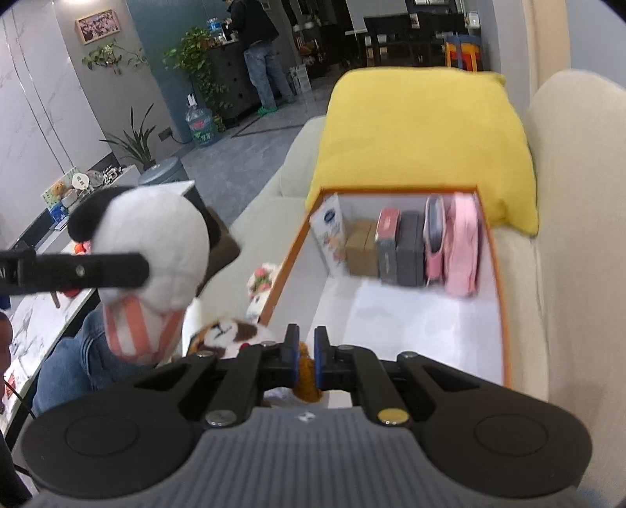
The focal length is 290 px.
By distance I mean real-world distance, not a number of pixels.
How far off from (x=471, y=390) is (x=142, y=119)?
2.949 metres

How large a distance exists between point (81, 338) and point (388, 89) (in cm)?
71.0

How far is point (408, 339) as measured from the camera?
331 millimetres

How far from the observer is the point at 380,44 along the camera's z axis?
7.306 feet

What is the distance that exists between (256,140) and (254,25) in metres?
1.519

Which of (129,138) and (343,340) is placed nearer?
(343,340)

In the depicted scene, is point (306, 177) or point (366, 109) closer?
point (366, 109)

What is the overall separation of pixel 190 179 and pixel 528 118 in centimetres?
225.5

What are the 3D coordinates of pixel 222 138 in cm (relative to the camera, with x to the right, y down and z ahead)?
(-92.2, -131.4, 276.7)

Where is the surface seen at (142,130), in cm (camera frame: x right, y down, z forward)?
(-155.5, -122.5, 216.5)

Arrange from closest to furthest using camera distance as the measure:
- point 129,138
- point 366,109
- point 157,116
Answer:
point 366,109, point 129,138, point 157,116

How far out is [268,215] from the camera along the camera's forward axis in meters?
0.634

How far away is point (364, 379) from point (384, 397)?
0.41 inches

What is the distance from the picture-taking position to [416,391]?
0.234 feet

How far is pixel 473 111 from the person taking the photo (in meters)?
0.418

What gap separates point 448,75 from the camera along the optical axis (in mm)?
478

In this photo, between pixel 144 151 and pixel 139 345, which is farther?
pixel 144 151

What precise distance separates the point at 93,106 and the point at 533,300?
289.4 centimetres

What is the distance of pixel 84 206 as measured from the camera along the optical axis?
5.26 inches

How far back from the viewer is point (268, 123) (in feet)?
8.861

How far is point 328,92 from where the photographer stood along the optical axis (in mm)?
3182

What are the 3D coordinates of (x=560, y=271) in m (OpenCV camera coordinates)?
(0.357, 0.012, 0.304)

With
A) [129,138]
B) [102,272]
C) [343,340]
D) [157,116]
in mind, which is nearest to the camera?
[102,272]
